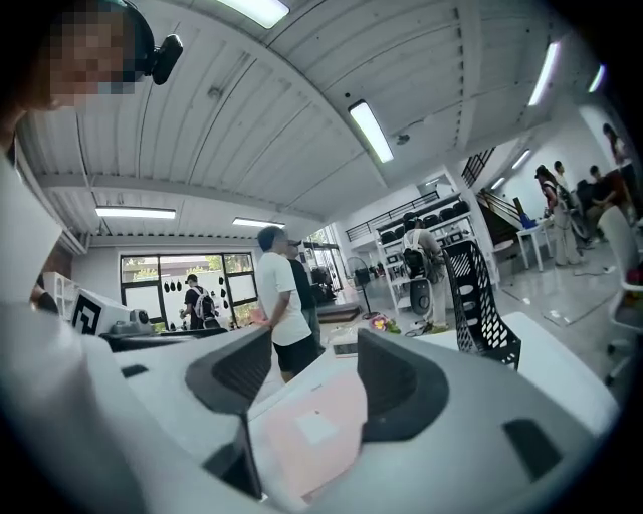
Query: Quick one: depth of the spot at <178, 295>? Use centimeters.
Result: 274.8 centimeters
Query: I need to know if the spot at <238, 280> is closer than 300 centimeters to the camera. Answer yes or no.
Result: no
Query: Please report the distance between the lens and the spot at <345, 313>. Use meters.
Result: 3.607 meters
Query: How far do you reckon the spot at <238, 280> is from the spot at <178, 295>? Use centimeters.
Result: 160.3 centimeters
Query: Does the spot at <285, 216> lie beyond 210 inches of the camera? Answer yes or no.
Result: no
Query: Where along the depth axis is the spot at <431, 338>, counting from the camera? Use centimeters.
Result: 42.3 centimeters
